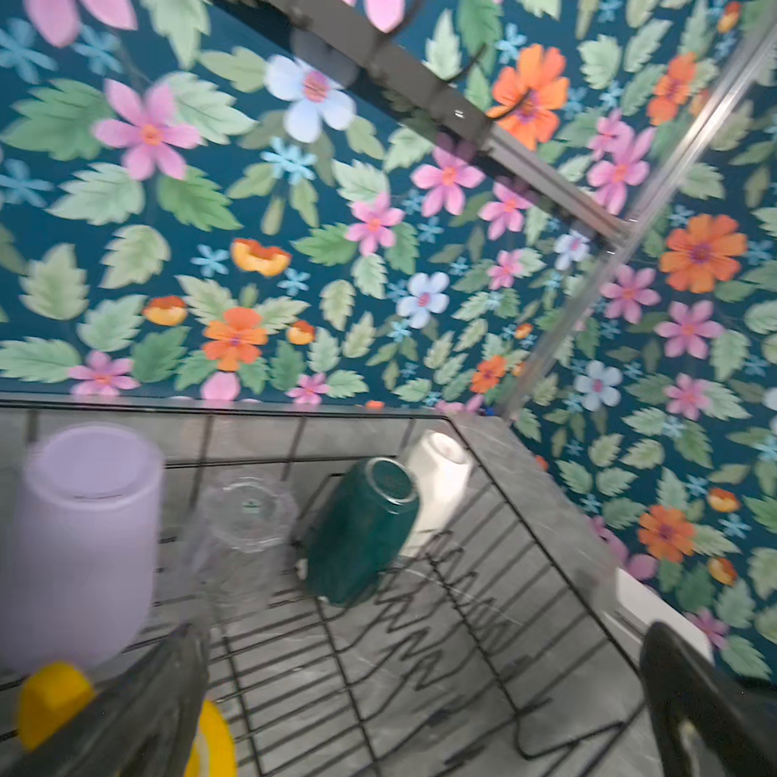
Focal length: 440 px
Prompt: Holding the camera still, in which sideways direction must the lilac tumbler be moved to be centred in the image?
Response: right

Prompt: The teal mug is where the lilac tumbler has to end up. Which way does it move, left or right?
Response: right

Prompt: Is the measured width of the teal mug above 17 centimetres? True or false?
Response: False

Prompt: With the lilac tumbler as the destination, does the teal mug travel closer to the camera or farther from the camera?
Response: closer

